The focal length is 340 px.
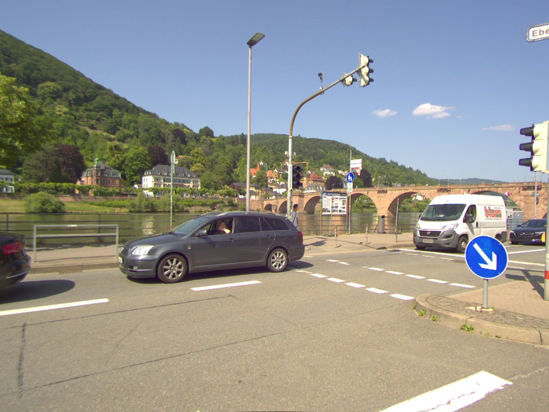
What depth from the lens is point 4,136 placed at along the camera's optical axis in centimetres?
997

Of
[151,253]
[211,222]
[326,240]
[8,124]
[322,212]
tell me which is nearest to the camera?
[151,253]

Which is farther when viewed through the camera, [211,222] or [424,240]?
[424,240]

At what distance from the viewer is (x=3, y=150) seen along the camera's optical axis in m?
9.88

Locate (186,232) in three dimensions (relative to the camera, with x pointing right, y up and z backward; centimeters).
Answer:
(-194, -56, -743)

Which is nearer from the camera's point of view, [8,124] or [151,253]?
[151,253]

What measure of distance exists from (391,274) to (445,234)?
23.0 feet

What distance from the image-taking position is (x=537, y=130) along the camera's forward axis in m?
6.17

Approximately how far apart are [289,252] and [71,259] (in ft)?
19.0

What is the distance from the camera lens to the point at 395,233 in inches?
771

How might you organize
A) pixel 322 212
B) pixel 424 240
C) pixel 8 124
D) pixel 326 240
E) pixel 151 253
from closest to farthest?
pixel 151 253, pixel 8 124, pixel 424 240, pixel 326 240, pixel 322 212

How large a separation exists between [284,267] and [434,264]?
4.50 metres

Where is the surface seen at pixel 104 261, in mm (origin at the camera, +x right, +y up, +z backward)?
(-4552, -1428, -9053)

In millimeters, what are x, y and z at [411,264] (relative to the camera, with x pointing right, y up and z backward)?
(3970, -1616, -9739)

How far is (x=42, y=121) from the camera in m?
10.6

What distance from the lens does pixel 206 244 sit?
7553mm

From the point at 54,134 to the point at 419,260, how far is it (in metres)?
12.3

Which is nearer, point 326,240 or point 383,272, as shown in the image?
point 383,272

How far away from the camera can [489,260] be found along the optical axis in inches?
186

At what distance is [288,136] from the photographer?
1317 centimetres

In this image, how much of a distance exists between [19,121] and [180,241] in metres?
6.93

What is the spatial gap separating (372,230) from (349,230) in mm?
1638

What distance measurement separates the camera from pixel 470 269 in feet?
16.2
